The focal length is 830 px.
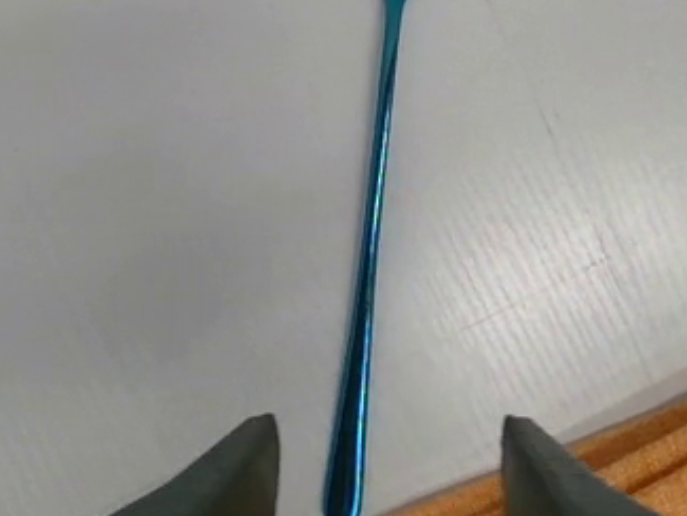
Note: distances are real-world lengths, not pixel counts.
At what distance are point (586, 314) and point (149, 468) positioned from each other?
0.14m

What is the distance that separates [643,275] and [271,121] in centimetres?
11.7

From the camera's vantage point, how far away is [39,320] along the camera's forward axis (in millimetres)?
240

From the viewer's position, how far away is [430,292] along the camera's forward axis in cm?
24.0

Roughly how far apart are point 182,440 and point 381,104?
0.11 m

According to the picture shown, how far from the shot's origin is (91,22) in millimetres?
237

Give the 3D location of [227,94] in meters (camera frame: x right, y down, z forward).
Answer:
(-0.032, -0.045, 0.238)

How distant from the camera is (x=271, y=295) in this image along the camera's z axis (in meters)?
0.24

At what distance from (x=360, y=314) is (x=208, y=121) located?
0.07 metres

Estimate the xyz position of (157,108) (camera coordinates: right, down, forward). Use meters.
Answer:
(-0.051, -0.041, 0.238)

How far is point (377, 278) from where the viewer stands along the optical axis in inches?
9.45

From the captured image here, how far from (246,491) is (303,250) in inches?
4.86

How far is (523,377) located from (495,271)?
0.03 metres

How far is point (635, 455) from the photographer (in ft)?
0.75

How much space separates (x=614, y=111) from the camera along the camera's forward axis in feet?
0.78

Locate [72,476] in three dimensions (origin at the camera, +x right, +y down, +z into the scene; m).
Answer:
(-0.079, 0.064, 0.242)

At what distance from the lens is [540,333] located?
241mm

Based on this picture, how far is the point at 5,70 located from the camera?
237mm
